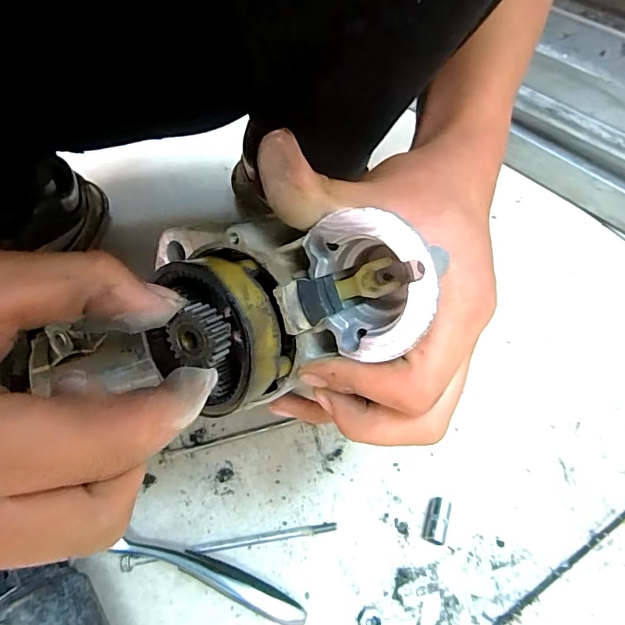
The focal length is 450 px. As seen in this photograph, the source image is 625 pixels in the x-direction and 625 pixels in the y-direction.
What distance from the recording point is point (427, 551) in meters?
0.272

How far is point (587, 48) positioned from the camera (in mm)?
397

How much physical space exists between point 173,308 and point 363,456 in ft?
0.683

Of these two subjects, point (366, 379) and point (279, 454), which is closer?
point (366, 379)

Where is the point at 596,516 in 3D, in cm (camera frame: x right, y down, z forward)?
(18.0, 12.9, 28.5)

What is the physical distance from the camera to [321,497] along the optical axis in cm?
28.8

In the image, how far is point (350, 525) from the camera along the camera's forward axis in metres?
0.279

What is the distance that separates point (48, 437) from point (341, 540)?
221 millimetres

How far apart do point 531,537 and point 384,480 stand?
0.306ft

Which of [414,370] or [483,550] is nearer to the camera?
[414,370]

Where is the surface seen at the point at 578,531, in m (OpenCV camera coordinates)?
(0.165, 0.136, 0.280)

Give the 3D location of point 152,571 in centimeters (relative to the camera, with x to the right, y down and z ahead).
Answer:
(-9.3, 15.1, 26.3)

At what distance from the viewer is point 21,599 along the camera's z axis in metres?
0.211

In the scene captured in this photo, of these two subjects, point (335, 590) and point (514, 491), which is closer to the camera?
point (335, 590)

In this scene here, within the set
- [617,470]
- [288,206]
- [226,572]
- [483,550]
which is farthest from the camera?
[617,470]

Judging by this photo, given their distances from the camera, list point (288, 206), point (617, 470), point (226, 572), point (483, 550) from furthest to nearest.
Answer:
point (617, 470), point (483, 550), point (226, 572), point (288, 206)

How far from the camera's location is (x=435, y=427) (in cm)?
16.3

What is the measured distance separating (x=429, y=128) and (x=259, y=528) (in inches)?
9.63

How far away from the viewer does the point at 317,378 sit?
16.1cm

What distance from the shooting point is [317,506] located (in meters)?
0.285

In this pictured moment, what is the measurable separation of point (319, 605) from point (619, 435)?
9.28 inches

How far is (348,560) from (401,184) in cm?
21.8

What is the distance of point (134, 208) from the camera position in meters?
0.448
